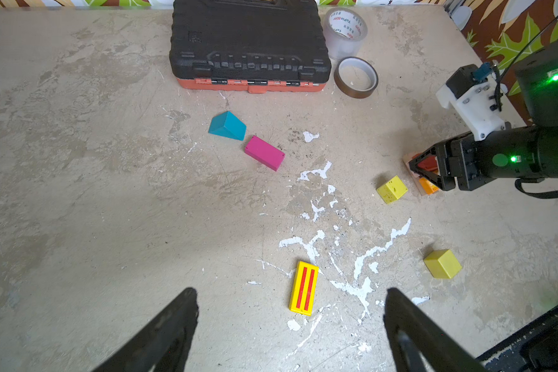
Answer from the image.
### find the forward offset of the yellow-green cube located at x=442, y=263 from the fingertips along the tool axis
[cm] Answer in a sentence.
The remaining forward travel before the fingers are even with the yellow-green cube located at x=442, y=263 is 16.5 centimetres.

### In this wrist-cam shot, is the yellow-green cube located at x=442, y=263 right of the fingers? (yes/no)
Yes.

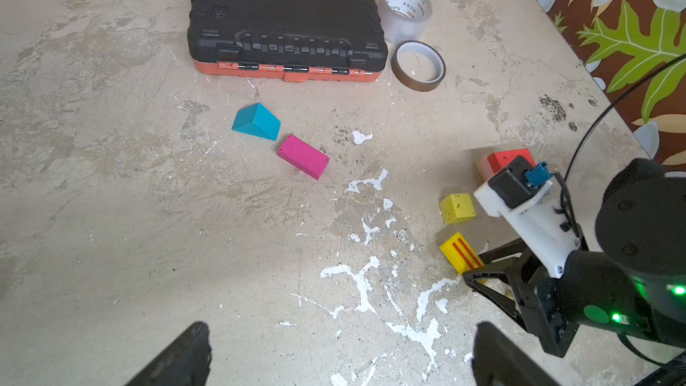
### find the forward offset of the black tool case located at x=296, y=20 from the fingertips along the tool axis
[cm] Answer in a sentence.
The remaining forward travel before the fingers are even with the black tool case located at x=296, y=20 is 38.5 centimetres.

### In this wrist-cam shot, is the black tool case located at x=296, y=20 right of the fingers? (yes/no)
No.

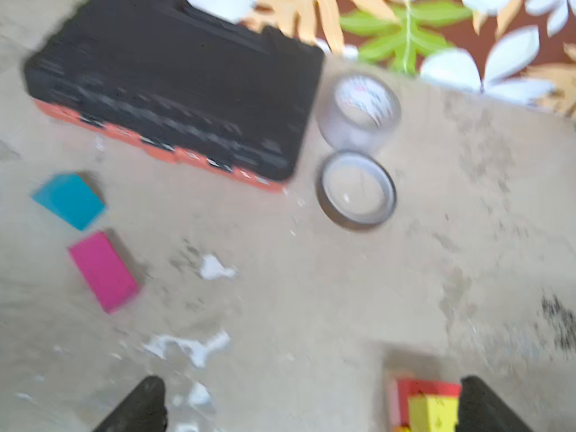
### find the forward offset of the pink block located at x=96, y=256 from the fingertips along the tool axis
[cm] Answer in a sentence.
The remaining forward travel before the fingers are even with the pink block located at x=96, y=256 is 19.6 centimetres.

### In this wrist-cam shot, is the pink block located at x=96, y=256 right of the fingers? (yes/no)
No.

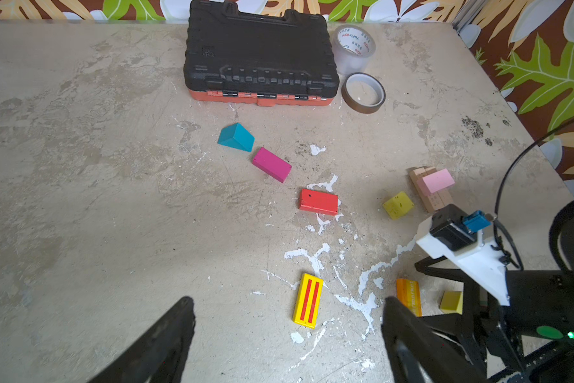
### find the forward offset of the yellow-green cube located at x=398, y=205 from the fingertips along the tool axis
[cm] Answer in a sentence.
The remaining forward travel before the fingers are even with the yellow-green cube located at x=398, y=205 is 23.4 centimetres.

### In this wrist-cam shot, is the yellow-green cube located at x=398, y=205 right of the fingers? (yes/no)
Yes.

